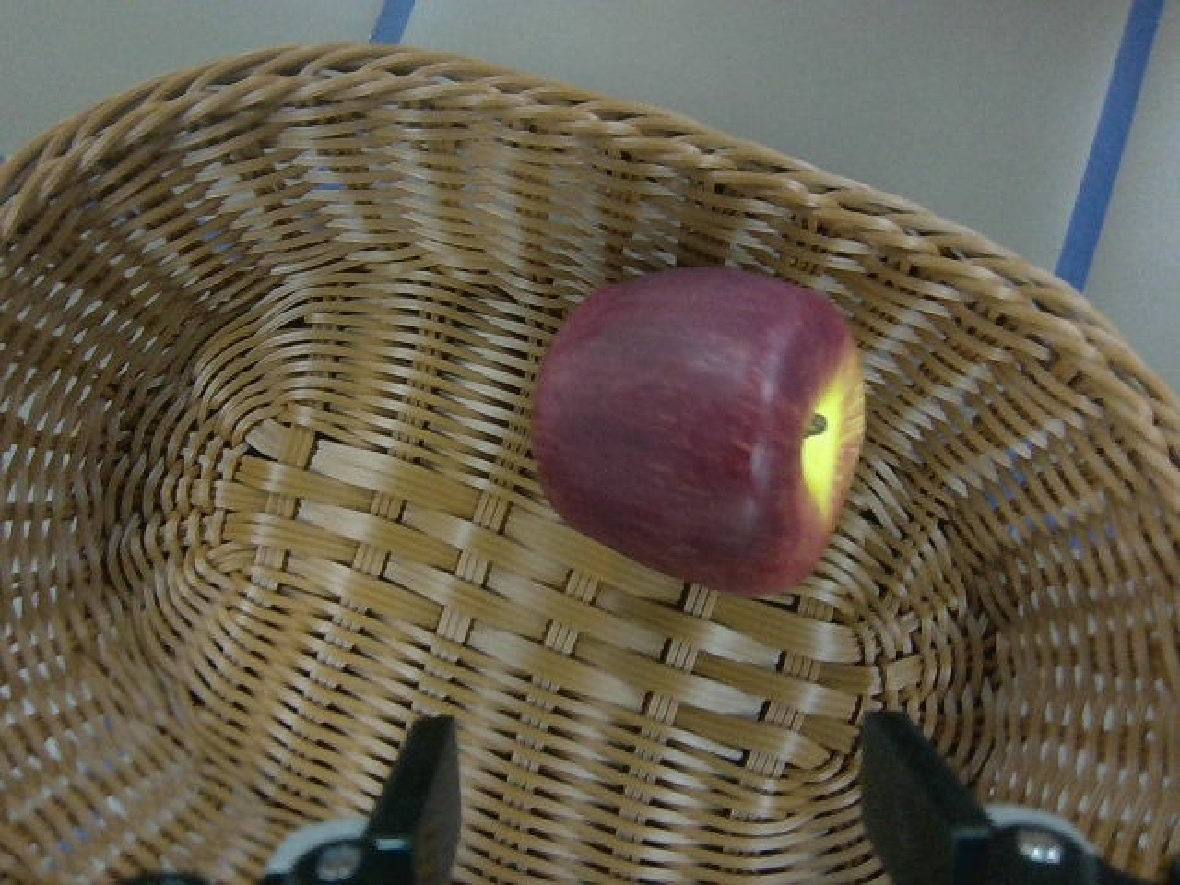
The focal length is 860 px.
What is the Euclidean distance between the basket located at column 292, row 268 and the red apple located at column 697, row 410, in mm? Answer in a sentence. The vector from the basket located at column 292, row 268 to the red apple located at column 697, row 410 has a length of 143 mm.
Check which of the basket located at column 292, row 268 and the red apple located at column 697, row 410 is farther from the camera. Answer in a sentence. Given the basket located at column 292, row 268 and the red apple located at column 697, row 410, the farther one from the lens is the basket.
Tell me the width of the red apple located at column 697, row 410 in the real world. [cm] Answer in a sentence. The width of the red apple located at column 697, row 410 is 7.8 cm.
